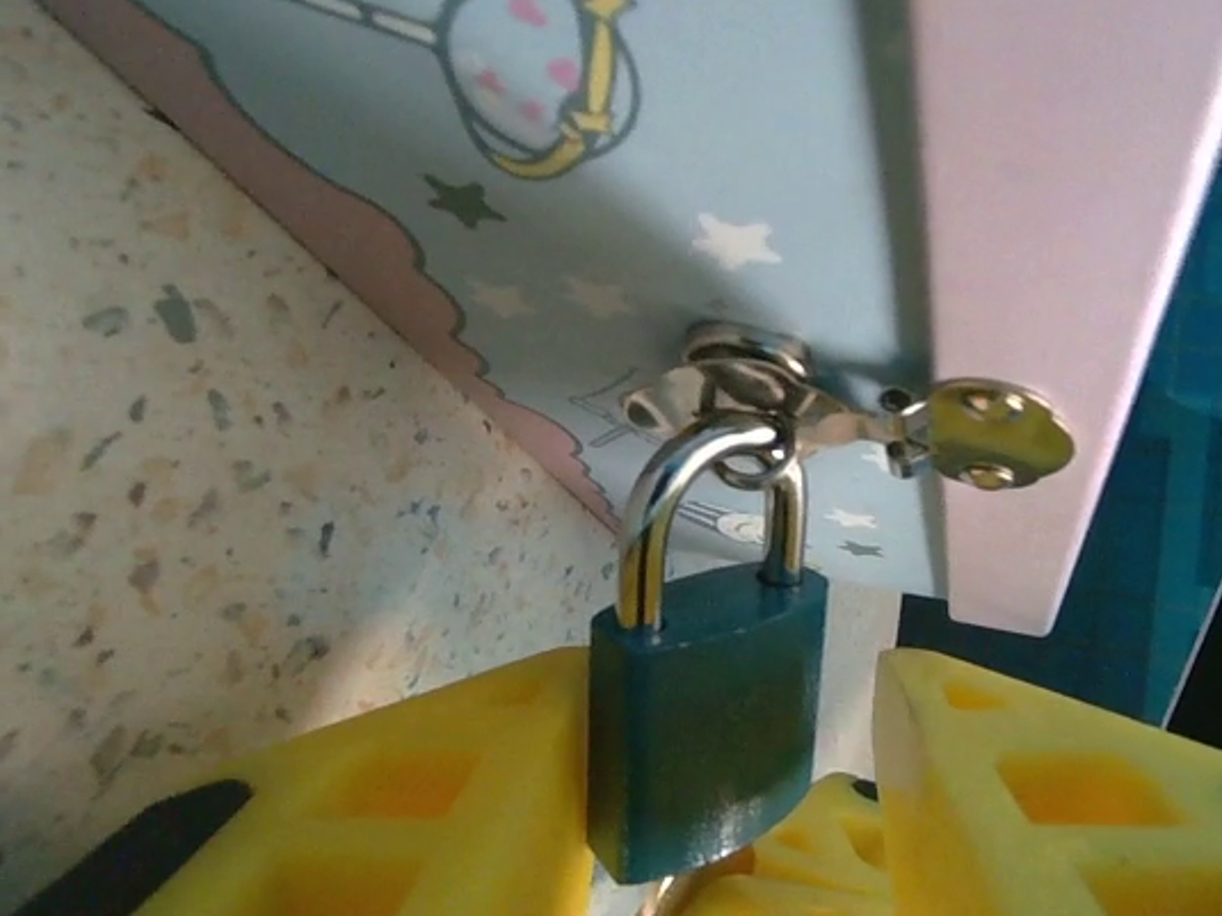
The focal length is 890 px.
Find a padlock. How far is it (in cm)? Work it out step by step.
Pixel: (706, 659)
Edges: (703, 861), (712, 413)
Size in pixels = √((712 − 703)² + (861 − 413)²) = 448 px
Real size ≈ 4.2 cm
Depth = focal length × real size ÷ size in pixels = 890 × 4.2 ÷ 448 = 8.3 cm
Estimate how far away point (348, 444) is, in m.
0.094
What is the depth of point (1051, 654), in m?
0.635
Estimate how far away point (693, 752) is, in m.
0.079
